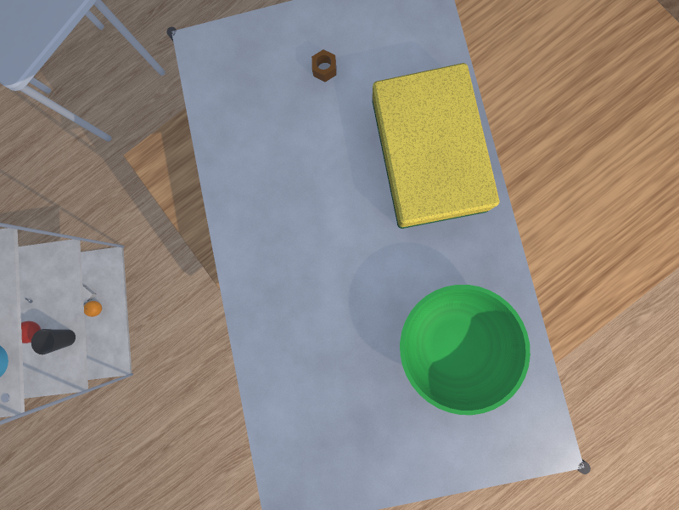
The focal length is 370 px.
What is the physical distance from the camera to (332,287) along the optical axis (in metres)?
0.293

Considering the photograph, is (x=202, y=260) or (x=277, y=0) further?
(x=277, y=0)

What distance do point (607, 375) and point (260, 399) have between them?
1.635 m

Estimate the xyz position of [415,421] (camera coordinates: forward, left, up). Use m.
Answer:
(0.280, -0.057, -0.125)

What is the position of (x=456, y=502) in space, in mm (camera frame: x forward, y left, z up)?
(1436, -450, -953)

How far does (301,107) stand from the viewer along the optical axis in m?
0.309

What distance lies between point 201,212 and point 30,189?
1.438 meters

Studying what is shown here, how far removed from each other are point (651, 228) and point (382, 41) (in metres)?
0.690

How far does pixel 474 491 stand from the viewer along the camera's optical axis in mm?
1435

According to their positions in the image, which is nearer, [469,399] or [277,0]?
[469,399]

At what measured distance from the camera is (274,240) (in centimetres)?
30.0

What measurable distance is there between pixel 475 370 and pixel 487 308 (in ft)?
0.154

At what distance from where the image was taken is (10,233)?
3.624ft

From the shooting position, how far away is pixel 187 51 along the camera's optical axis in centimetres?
32.0

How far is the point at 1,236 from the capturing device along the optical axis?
110.5cm

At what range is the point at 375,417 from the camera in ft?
0.926

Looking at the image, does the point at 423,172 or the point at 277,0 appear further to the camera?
the point at 277,0
